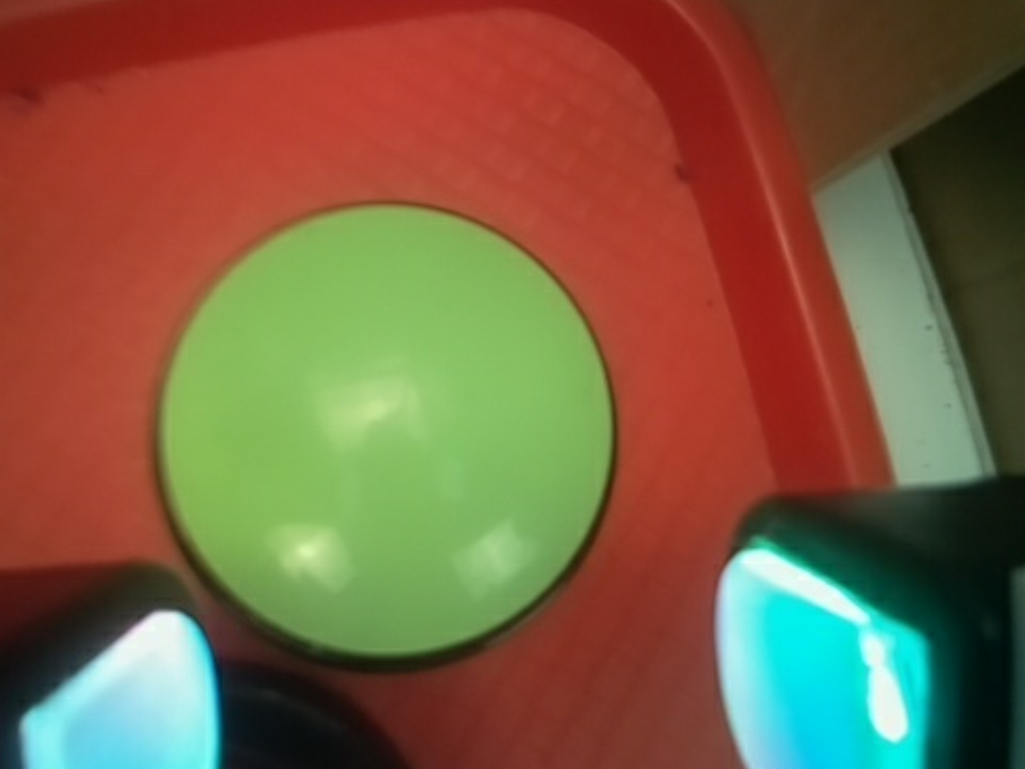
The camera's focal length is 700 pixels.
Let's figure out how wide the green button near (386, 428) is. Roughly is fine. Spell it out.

Seven centimetres.

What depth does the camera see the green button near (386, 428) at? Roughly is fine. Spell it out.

Eleven centimetres.

